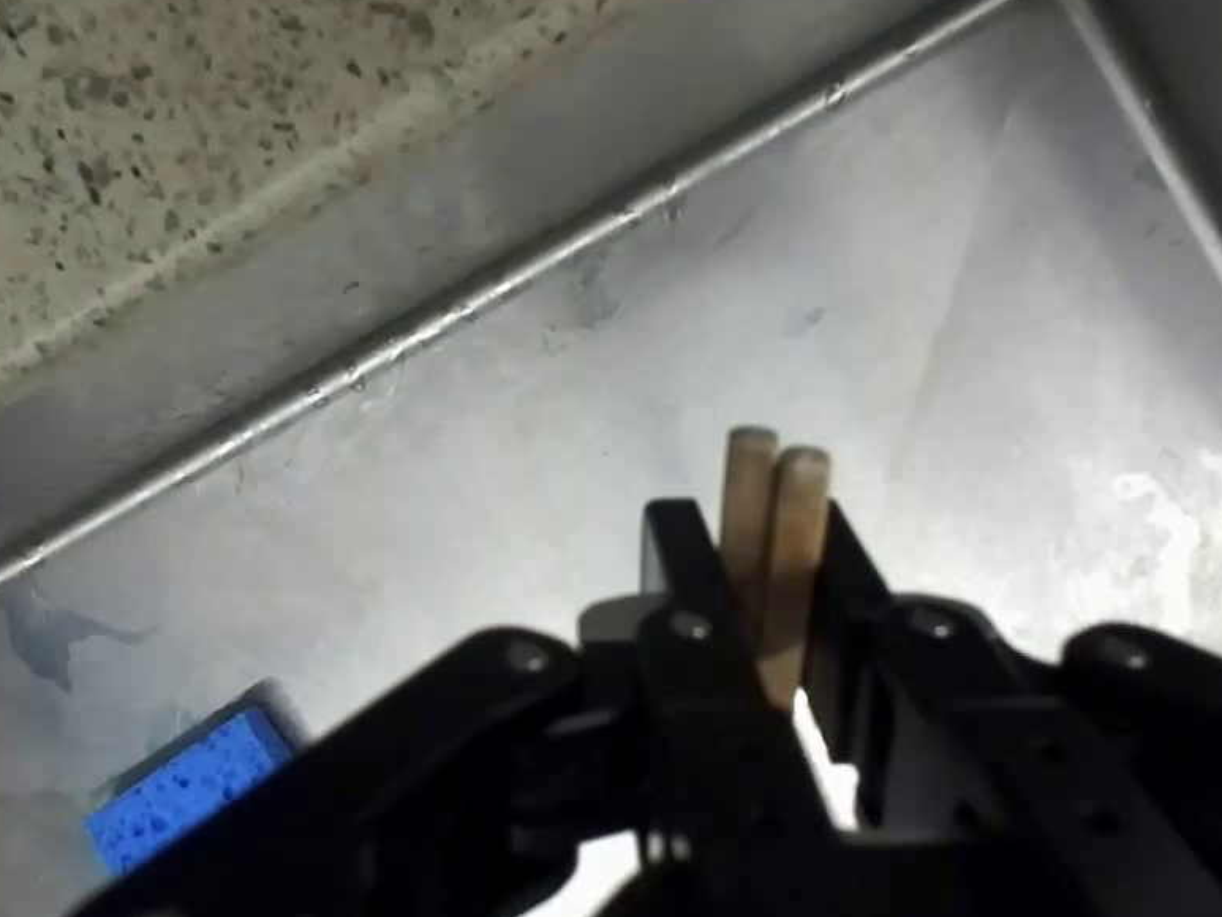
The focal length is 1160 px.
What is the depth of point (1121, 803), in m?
0.091
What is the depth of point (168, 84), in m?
0.227
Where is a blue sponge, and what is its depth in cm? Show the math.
Position in the image: (201, 777)
Opposite edges: (95, 846), (276, 721)
Size in pixels = √((276 − 95)² + (846 − 721)²) = 220 px
Physical size ≈ 7.7 cm
Distance from the camera = focal length × physical size / size in pixels = 1160 × 7.7 / 220 = 40.6 cm
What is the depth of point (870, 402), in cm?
35.7
